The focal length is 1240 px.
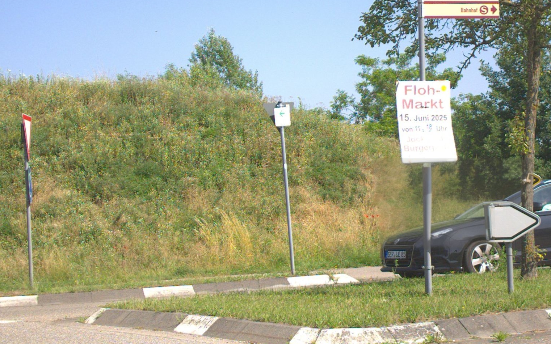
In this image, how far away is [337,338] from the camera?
1034 cm

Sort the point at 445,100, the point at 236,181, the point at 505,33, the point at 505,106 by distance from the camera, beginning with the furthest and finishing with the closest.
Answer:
1. the point at 445,100
2. the point at 505,106
3. the point at 236,181
4. the point at 505,33

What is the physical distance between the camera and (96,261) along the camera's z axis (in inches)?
970

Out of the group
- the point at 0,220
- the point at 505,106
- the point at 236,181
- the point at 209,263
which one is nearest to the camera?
the point at 209,263

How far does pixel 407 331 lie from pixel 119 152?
18.8m

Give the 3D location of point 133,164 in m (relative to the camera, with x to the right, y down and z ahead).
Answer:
(-3.25, -0.16, 28.36)

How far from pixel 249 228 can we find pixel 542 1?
13.1m

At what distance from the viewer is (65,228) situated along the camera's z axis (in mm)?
25866

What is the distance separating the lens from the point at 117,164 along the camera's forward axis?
28.3 metres

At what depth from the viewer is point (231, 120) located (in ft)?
99.9

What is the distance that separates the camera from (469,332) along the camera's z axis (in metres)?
10.6

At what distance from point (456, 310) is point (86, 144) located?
60.2ft

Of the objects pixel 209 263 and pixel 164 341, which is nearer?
pixel 164 341

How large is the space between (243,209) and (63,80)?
700cm

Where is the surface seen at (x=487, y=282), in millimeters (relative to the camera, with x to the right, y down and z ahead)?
(2440, 1261, 14225)

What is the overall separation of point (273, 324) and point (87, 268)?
13.5m

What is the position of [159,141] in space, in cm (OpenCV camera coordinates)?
(-272, -71, 2913)

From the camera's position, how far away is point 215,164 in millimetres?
28881

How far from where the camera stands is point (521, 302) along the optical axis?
39.8 feet

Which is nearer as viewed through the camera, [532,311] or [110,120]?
[532,311]

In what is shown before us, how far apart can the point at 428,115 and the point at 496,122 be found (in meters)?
8.15

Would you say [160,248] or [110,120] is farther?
[110,120]

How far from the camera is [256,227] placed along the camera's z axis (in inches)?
1047
